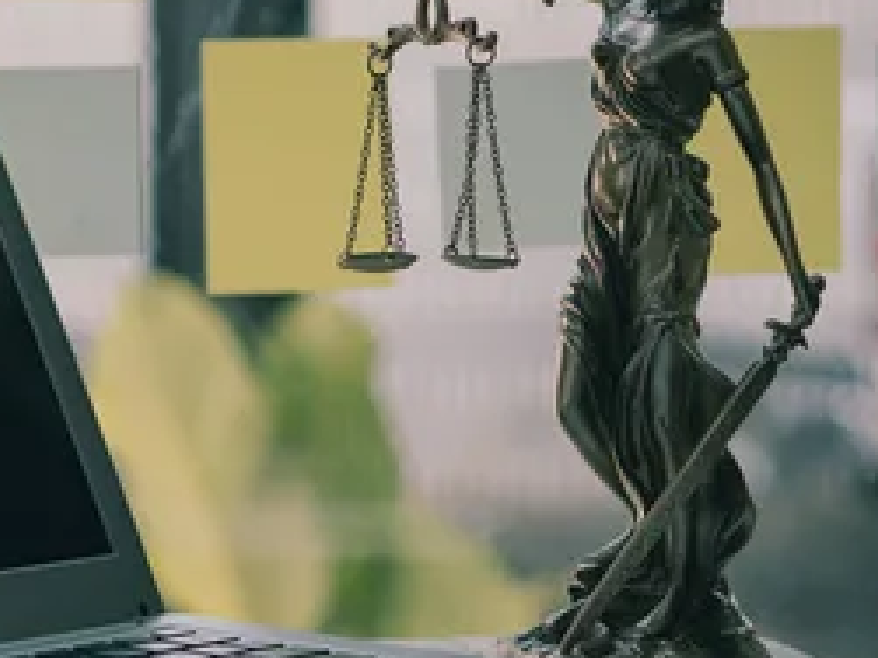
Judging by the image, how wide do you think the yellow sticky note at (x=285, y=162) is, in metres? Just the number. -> 0.08
